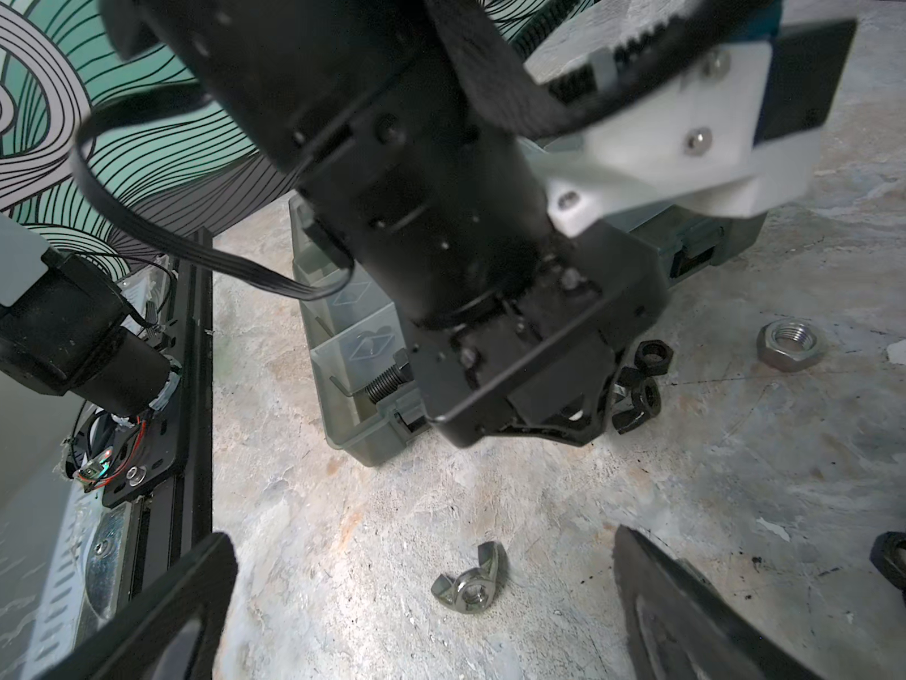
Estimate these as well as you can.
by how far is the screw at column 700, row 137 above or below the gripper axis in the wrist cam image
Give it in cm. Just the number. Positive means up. 8.5
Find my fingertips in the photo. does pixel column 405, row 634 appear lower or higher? lower
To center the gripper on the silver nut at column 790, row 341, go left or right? right
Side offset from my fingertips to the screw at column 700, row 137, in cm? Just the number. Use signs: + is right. 8.5
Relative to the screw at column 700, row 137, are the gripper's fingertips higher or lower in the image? lower
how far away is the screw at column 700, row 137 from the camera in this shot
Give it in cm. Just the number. 11.4
